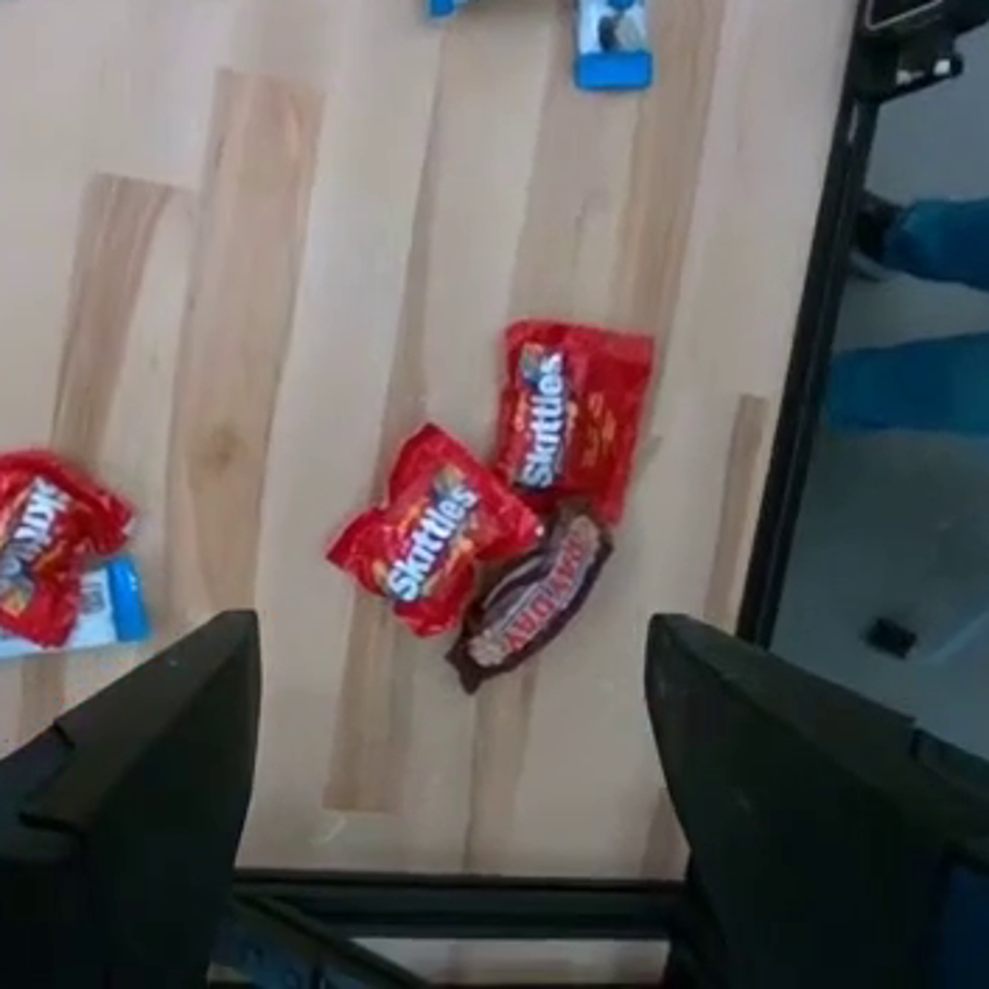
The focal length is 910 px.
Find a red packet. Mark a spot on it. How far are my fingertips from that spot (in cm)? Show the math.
Where the fingertips would meet: pixel (459, 652), depth: about 11.0 cm
Red packet: pixel (452, 525), depth: about 36.6 cm
Ahead = object depth - fingertip depth = 36.6 - 11.0 = 25.6 cm
Right of the fingertips: about 2.1 cm
Down from the fingertips: about -0.6 cm
Distance = sqrt(ahead^2 + right^2 + down^2) = sqrt(25.6^2 + 2.1^2 + (-0.6)^2) = 25.7 cm
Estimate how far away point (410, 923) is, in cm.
40.0
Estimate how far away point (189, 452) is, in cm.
36.7
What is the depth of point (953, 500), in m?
1.411
